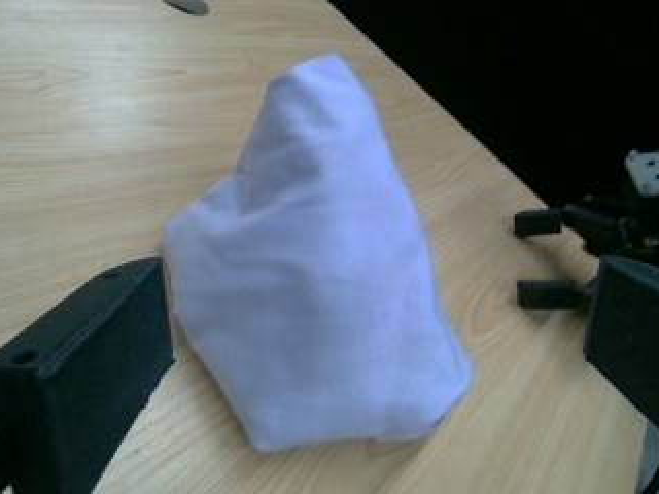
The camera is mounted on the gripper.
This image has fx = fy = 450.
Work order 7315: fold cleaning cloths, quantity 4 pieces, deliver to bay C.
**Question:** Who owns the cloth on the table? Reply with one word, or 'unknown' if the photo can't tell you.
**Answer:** Unknown

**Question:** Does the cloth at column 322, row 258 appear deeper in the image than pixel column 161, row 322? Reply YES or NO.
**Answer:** YES

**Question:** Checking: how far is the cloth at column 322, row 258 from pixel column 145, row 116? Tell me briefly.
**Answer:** Looks like 18.4 cm.

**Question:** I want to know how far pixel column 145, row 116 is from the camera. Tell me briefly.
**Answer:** That's 28.0 cm.

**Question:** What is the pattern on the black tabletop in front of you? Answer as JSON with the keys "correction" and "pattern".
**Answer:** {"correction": "The tabletop is not black; it is light brown.", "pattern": "wood grain"}

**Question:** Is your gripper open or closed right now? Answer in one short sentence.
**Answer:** My gripper is open.

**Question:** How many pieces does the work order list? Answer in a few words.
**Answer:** 4 pieces

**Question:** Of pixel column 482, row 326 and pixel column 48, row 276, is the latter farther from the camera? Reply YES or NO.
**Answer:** NO

